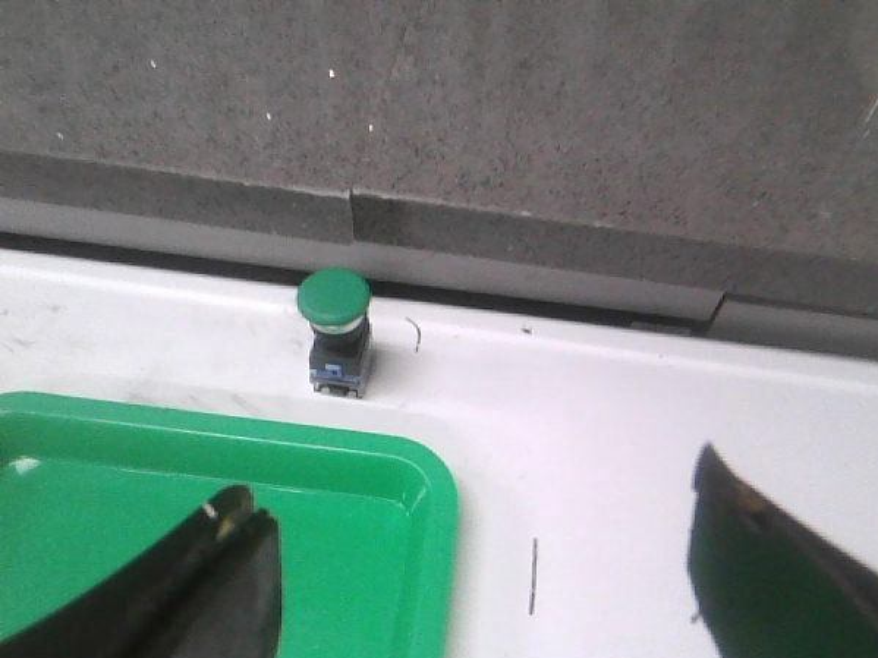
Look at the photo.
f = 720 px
- When the green tray at pixel [98, 477] is dragged toward the photo's centre, which side of it leads, left or right?
[a] left
[b] right
- b
- Scanning sideways across the image, starting from which edge, left or right, would the green tray at pixel [98, 477] turn up later?
[a] left
[b] right
- b
